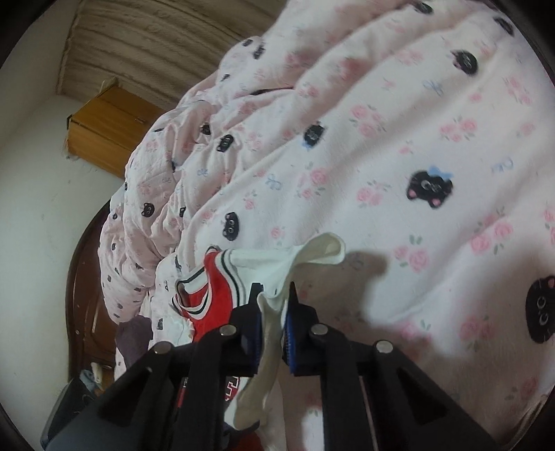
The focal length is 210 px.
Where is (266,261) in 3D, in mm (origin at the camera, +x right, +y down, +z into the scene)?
(-4, 24, 178)

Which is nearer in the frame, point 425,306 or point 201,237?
point 425,306

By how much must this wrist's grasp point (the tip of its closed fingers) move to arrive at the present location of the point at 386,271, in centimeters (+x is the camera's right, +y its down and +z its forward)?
(6.7, -1.4, -1.7)

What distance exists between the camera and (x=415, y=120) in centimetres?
11.9

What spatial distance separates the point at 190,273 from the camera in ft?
0.98

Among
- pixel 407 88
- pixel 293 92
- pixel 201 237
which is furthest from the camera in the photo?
pixel 201 237

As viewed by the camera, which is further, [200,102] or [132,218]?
[132,218]

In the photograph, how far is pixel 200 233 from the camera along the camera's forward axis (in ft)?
0.94

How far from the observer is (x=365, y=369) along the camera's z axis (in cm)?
6.9

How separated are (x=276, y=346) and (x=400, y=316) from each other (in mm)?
72

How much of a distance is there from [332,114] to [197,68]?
191.9 cm

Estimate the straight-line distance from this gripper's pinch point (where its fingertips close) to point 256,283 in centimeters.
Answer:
6.2

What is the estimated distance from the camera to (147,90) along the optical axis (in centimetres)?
146.2

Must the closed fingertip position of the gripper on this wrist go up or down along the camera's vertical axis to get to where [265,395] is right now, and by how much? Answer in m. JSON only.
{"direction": "down", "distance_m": 0.062}

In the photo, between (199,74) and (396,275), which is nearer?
(396,275)

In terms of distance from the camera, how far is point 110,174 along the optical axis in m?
1.56

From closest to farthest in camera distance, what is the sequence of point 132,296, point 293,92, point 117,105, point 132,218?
point 293,92, point 132,218, point 132,296, point 117,105

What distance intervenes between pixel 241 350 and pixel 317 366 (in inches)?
1.25

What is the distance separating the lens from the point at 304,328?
8.7 centimetres

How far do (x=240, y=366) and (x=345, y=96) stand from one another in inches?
8.33

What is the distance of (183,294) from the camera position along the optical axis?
0.33 meters

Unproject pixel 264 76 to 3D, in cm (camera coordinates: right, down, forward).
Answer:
(-1.1, -21.6, 23.7)

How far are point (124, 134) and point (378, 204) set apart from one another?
1967 mm

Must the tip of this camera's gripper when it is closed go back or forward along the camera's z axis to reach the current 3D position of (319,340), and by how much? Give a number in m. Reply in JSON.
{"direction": "back", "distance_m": 0.053}

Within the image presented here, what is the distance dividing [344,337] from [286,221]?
0.13 metres

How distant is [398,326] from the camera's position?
0.10m

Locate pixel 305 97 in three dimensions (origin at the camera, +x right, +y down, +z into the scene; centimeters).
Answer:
(3.5, -14.3, 19.1)
